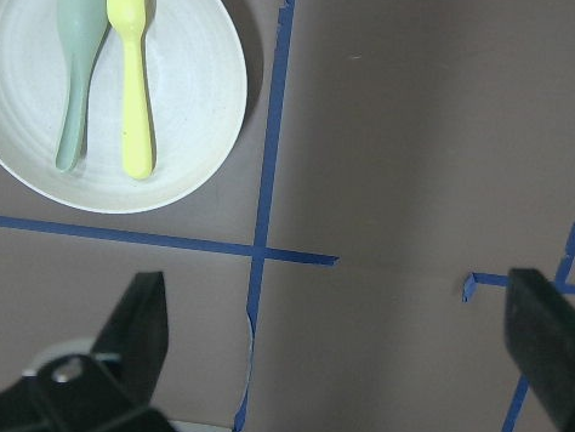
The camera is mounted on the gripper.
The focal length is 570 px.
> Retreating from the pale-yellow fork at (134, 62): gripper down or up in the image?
Down.
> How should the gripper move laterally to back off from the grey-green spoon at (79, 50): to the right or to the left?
Right.
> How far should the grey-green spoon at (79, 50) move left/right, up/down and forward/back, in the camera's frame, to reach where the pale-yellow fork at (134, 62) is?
35 mm to the right, 7 mm down, 7 mm forward.
